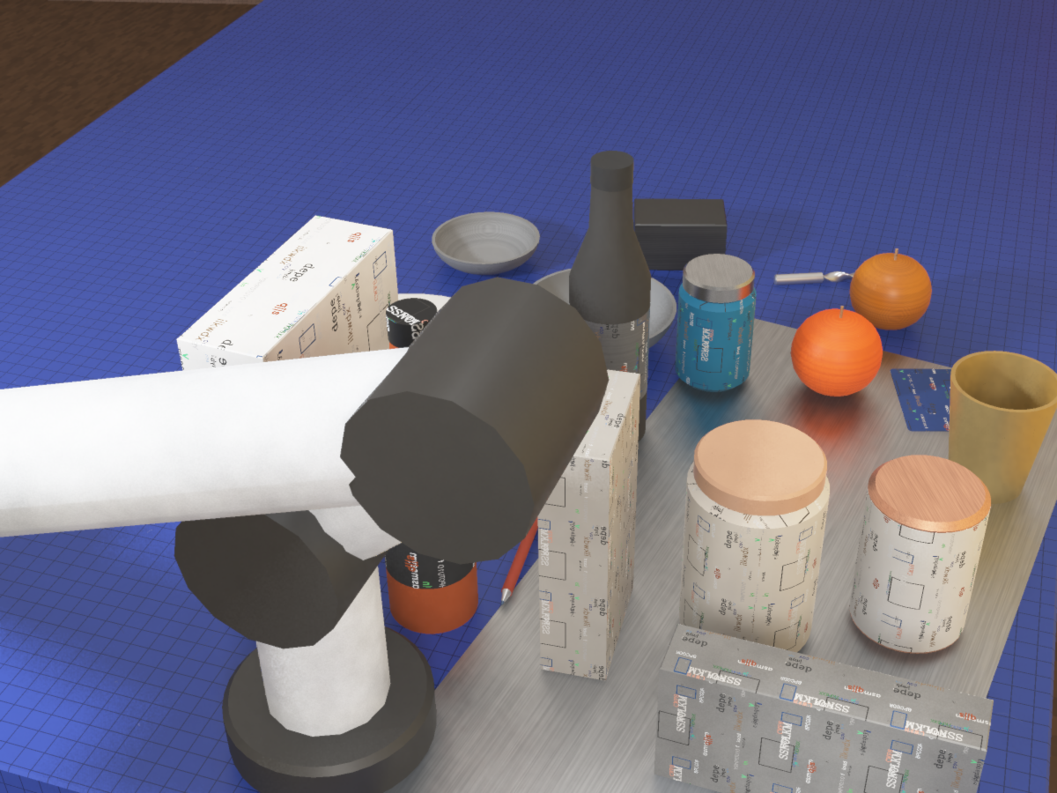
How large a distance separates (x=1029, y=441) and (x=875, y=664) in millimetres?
210

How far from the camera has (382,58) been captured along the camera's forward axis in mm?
1749

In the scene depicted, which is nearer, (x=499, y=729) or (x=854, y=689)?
(x=854, y=689)

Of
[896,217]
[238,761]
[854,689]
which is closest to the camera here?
[854,689]

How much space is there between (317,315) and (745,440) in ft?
0.910

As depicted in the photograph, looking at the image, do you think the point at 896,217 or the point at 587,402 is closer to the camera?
the point at 587,402

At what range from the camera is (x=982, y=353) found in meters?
1.018

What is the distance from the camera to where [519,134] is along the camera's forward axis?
5.113ft

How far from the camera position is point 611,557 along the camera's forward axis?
83.9 centimetres

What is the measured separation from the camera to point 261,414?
25.70 inches

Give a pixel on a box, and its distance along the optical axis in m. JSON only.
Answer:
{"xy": [591, 540], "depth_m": 0.820}

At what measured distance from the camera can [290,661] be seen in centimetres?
77.5

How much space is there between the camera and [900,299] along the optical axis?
3.854ft

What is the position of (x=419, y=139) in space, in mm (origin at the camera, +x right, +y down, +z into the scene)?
(-121, -284, 1552)

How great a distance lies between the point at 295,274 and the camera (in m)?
0.906

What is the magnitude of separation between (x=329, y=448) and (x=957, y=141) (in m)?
1.082

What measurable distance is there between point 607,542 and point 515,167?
0.750 meters

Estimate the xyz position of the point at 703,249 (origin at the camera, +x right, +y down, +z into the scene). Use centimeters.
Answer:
(16.1, -13.5, 129.1)
